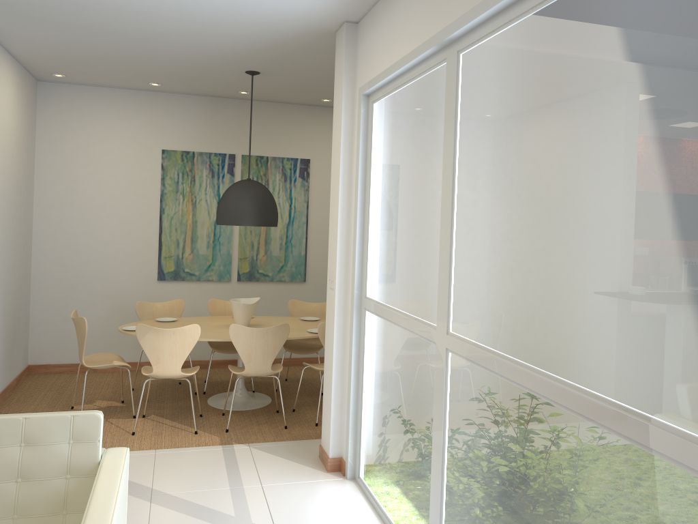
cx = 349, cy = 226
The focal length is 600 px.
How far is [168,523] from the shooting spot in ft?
11.4

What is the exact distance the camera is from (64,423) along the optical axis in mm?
2512

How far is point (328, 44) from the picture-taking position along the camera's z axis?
4856 mm

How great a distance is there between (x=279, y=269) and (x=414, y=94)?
429 cm

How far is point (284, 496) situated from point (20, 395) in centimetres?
336

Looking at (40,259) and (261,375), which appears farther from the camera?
(40,259)

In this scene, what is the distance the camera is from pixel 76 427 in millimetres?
2522

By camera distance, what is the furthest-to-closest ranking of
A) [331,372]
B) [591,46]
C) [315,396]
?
[315,396] > [331,372] > [591,46]

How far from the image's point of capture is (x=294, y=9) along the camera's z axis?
4070mm

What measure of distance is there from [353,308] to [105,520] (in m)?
2.33

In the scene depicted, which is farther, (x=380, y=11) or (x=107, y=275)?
(x=107, y=275)

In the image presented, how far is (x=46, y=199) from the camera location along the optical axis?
6.60m

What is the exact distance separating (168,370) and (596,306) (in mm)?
3904

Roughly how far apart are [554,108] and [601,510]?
4.25 ft

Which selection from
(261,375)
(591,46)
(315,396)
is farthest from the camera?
(315,396)

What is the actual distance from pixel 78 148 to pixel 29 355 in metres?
2.33

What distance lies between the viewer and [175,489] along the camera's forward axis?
3916 millimetres

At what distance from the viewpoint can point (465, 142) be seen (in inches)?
108

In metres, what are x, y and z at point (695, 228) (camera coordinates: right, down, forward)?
(0.87, 0.00, 1.51)

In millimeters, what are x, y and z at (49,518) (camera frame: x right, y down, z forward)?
(-1197, 1168, 2411)

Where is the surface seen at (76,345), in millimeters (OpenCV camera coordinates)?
(-3027, 1324, 6707)

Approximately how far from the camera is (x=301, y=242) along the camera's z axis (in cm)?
736

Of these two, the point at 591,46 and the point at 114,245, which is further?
the point at 114,245
